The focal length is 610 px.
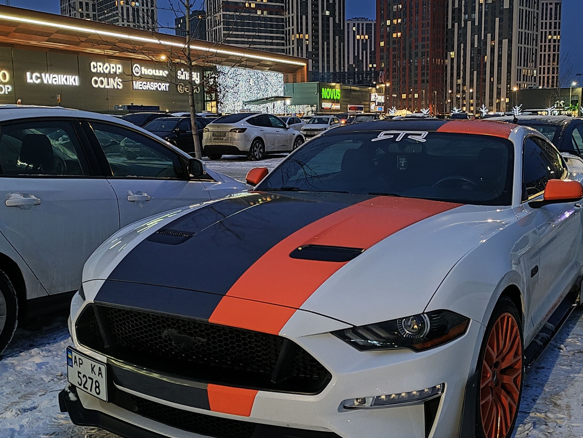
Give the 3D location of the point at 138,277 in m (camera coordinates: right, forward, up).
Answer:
(-0.63, 2.53, -0.24)

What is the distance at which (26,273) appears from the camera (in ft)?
13.1

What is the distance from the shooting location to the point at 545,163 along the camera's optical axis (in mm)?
4209

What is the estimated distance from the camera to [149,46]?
40.6m

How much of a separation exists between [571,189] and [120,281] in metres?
2.41

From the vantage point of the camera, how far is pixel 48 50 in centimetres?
3860

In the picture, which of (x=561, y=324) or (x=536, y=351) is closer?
(x=536, y=351)

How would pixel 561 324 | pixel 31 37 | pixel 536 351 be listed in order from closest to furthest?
pixel 536 351 → pixel 561 324 → pixel 31 37

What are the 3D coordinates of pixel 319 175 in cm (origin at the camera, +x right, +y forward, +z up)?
(18, 387, 28)

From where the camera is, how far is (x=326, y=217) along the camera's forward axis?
297cm

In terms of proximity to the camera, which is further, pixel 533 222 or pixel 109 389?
pixel 533 222

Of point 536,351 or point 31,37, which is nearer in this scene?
point 536,351

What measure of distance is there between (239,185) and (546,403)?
3.19 meters

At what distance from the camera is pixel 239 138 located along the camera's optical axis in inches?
745

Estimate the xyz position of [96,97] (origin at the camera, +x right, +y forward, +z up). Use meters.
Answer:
(-13.18, 41.82, 8.20)

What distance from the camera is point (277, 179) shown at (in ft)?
13.2

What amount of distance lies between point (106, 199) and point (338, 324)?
2.88 meters

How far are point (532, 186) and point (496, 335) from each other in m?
1.36

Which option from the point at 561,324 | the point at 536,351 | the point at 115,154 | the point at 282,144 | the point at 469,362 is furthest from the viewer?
the point at 282,144

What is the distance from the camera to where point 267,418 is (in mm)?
2117

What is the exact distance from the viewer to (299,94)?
60951 mm

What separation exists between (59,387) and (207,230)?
145cm

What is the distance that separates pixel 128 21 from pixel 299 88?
43567 millimetres
